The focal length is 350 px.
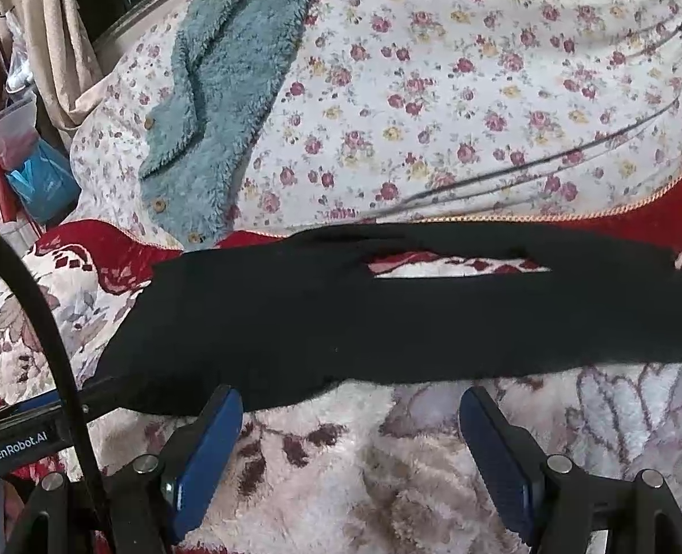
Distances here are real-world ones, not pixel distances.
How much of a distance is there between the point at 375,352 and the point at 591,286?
0.204m

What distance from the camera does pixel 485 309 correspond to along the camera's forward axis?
0.877 feet

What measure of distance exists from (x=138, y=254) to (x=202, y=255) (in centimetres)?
27.5

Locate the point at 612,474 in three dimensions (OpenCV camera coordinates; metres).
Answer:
(0.155, 0.109, 0.131)

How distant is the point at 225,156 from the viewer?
52.4cm

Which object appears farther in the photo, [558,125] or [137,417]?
[558,125]

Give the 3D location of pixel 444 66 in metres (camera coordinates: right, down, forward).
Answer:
(0.149, -0.311, 0.437)

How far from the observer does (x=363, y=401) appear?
227 millimetres

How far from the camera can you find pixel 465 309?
27.4 centimetres

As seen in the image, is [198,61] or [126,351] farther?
[198,61]

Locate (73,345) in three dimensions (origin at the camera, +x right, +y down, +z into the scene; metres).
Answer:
(-0.422, 0.099, 0.431)

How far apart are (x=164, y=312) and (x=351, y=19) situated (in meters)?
0.500

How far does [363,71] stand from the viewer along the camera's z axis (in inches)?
18.60

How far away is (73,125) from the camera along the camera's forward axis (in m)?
0.800

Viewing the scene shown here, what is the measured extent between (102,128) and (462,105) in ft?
2.770

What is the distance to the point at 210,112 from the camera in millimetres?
551

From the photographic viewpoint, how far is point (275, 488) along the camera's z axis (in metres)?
0.190

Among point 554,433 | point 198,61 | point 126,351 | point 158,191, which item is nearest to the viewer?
point 554,433

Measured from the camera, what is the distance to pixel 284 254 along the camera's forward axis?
17.06 inches

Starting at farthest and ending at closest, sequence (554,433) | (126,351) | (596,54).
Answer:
(596,54)
(126,351)
(554,433)

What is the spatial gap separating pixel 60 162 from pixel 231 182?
2.849 feet

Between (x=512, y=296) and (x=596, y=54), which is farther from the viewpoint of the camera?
(x=596, y=54)

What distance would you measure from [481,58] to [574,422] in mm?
486
